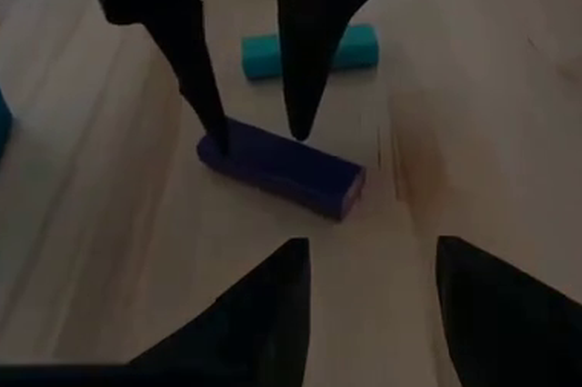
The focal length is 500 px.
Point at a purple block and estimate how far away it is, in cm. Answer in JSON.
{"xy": [270, 161], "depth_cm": 22.5}
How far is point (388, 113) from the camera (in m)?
0.26
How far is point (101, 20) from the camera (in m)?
0.33
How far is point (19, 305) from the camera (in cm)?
19.6
